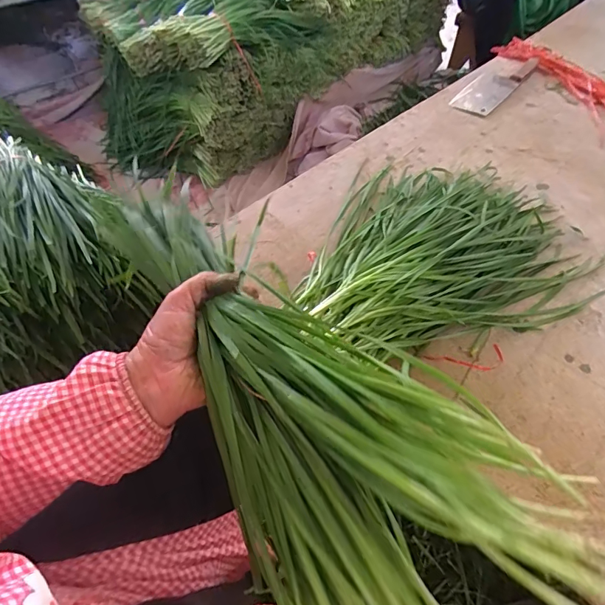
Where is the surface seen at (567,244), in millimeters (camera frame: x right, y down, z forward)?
(387, -85, 630)

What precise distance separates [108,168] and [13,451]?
1356 mm

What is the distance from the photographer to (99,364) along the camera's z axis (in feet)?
0.988

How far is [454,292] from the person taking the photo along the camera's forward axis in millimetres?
521

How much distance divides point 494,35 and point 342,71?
0.515 meters

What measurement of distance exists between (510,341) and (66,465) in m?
0.475

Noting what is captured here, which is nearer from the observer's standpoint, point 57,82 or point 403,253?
point 403,253

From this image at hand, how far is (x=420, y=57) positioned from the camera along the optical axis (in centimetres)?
162.5

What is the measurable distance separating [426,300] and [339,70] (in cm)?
113.5

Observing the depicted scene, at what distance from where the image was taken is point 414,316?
1.548 feet

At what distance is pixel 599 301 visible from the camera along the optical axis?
0.561 metres

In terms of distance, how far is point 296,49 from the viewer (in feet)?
3.979

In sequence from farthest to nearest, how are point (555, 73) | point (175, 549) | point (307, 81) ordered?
point (307, 81) > point (555, 73) > point (175, 549)

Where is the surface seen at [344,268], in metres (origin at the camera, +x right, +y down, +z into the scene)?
(0.053, -0.042, 0.534)

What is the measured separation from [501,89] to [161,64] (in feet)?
2.934

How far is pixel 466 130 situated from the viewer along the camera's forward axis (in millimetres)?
821

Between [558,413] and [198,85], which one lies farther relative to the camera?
[198,85]

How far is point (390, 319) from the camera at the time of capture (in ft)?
1.514

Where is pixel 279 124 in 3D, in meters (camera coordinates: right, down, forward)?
(-0.071, -0.562, 1.358)

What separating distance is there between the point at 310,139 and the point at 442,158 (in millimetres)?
665

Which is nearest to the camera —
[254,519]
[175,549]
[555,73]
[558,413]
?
[254,519]

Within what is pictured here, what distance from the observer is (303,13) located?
1.177 m
